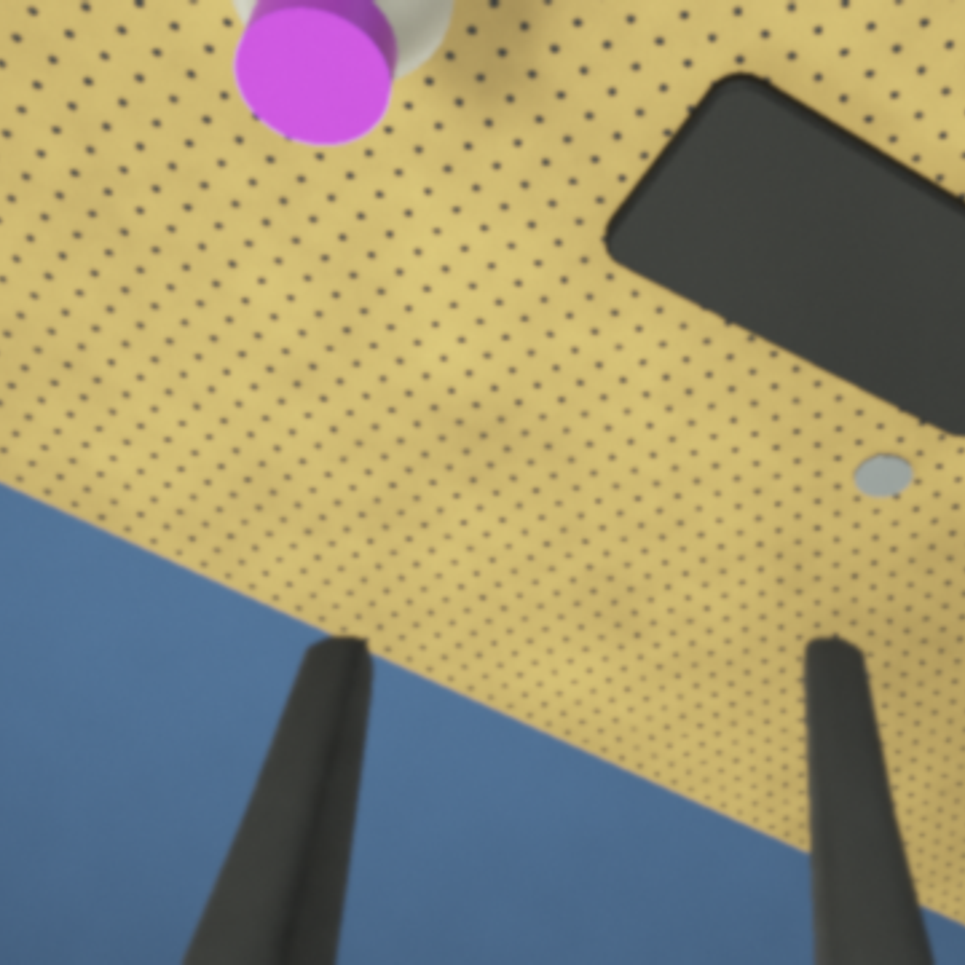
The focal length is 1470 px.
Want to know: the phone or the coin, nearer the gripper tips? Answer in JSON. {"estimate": "phone"}
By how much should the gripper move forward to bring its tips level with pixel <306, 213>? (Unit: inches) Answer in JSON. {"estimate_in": 11.4}
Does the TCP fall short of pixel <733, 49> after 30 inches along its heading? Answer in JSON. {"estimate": false}
